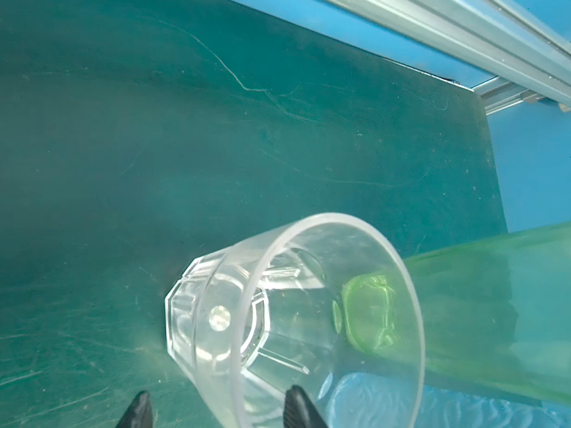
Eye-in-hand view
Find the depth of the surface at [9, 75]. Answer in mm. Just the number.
122
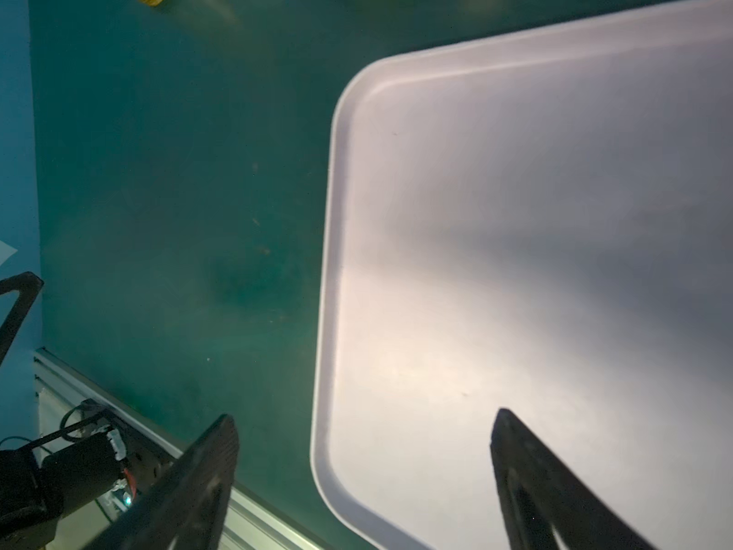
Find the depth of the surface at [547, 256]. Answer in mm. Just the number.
149
